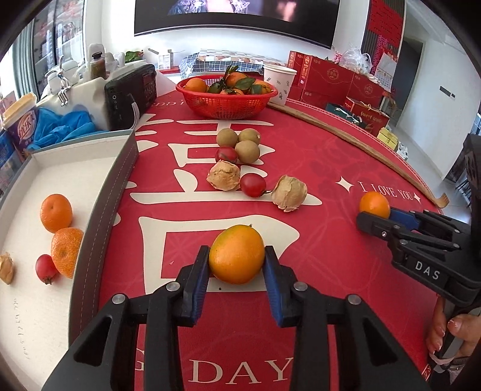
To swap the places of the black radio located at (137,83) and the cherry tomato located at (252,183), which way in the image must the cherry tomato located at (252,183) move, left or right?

left

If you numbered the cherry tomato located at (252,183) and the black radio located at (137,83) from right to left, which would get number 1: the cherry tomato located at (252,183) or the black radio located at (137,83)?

the cherry tomato

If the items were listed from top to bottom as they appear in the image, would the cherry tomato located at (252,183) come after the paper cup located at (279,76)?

yes

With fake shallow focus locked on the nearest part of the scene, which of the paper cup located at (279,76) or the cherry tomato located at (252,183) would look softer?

the paper cup

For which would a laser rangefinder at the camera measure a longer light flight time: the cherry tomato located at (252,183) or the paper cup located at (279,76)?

the paper cup

